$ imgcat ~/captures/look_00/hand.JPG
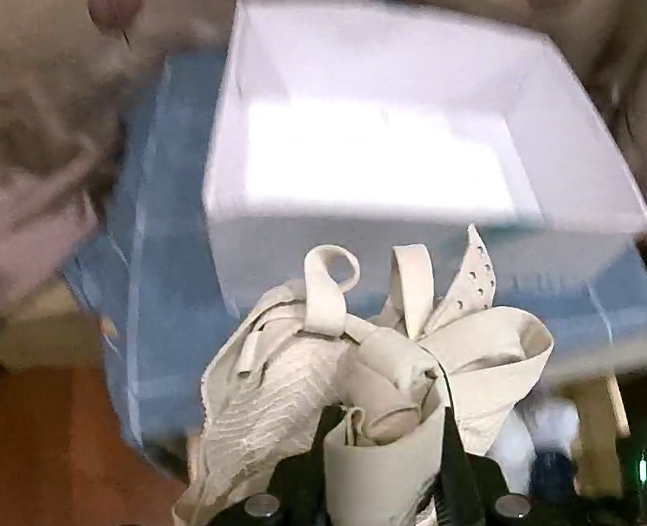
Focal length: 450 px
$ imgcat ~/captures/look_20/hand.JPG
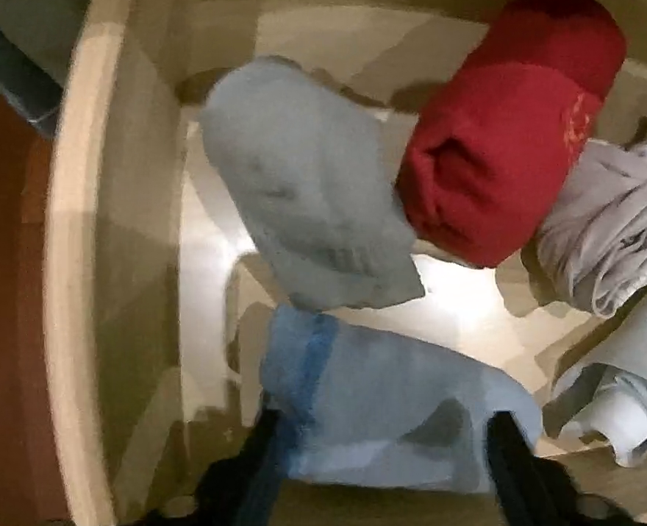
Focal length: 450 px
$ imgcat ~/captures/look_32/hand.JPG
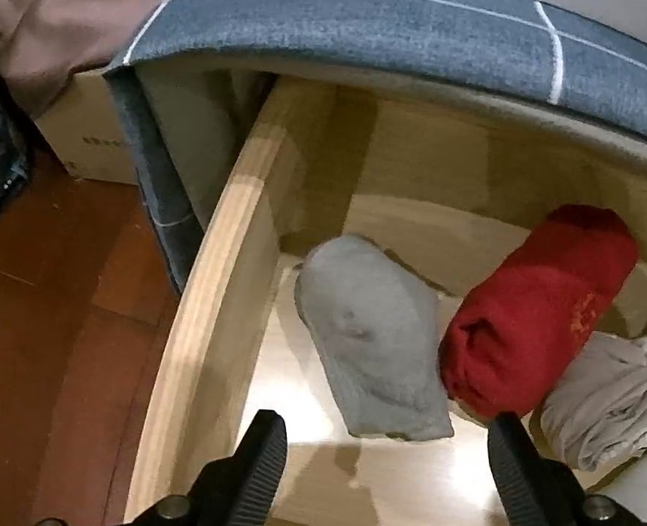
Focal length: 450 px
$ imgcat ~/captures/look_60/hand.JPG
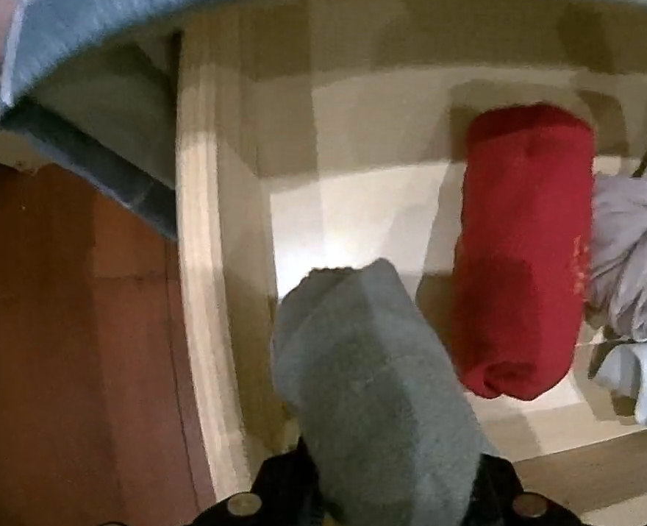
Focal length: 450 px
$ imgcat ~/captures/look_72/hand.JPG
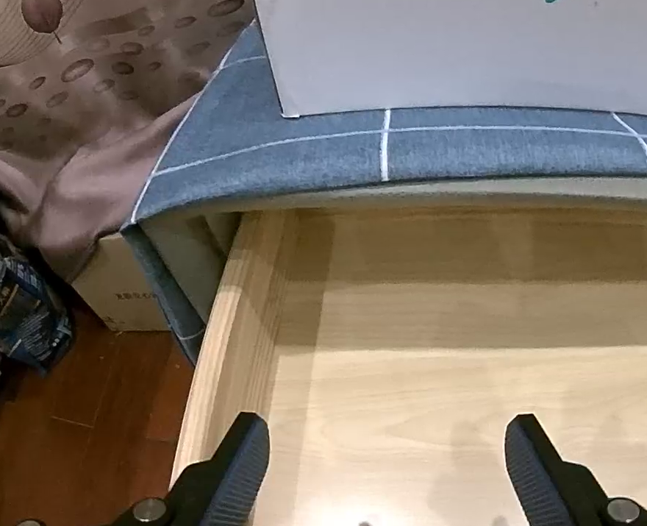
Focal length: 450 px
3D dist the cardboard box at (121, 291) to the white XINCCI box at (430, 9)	24.5 inches.
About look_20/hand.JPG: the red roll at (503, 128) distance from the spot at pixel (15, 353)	23.4 inches.
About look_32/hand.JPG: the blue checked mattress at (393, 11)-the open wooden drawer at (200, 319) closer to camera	The blue checked mattress.
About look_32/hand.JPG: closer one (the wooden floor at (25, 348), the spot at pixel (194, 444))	The spot at pixel (194, 444).
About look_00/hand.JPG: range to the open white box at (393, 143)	16.6 inches.
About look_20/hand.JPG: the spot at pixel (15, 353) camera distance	18.8 inches.
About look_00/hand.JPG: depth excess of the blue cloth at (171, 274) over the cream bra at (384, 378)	8.2 inches.
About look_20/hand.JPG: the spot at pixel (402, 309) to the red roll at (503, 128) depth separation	2.0 inches.
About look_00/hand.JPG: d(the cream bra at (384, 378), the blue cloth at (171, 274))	9.7 inches.
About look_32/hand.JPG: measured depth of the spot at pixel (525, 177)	10.6 inches.
